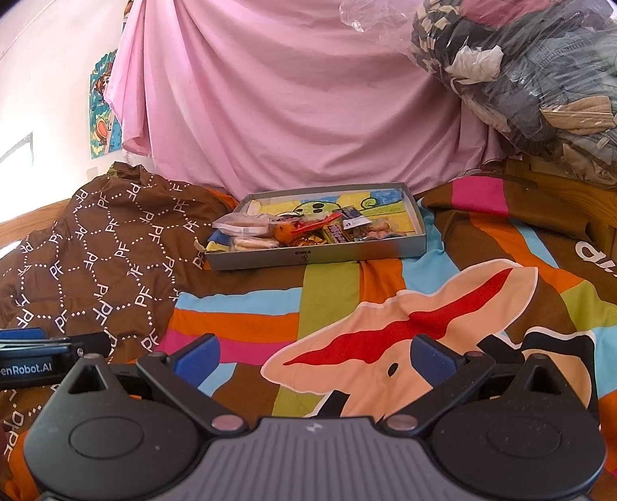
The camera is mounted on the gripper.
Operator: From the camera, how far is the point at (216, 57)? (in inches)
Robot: 24.2
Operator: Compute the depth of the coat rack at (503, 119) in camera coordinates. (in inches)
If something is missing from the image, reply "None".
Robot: None
